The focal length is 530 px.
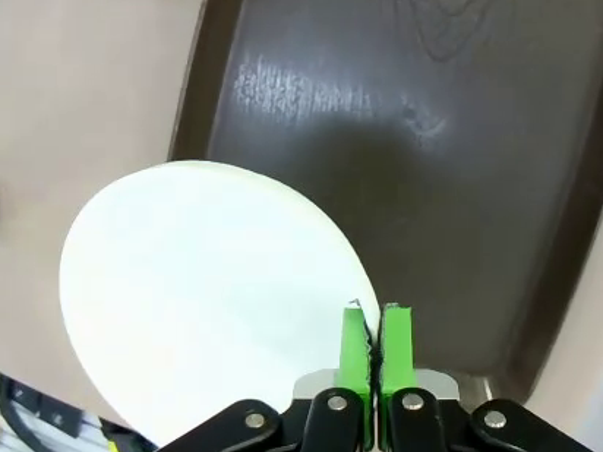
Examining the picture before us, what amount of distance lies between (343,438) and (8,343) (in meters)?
0.441

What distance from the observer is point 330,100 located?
1.107 feet

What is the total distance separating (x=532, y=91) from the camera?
1.046 feet

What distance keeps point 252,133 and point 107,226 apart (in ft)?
0.637

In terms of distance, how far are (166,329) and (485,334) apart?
10.46 inches

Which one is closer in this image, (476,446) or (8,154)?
(476,446)

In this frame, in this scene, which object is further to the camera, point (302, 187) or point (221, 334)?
point (302, 187)

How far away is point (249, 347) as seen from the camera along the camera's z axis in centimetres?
17.9

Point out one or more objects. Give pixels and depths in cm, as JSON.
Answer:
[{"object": "small round white bowl", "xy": [211, 285], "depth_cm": 17.3}, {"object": "dark brown rectangular plastic tray", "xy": [436, 79], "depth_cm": 32.5}]

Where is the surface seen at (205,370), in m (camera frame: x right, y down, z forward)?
(-0.035, 0.052, 0.184)

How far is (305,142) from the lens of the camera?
34.7 cm

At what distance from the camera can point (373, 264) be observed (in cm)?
36.4

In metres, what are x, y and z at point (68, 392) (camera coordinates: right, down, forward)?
(-0.214, 0.152, 0.437)

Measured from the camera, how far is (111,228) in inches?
6.65

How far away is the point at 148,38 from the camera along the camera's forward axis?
0.347 m

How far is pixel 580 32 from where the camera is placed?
30.4 cm

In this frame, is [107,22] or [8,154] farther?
[8,154]
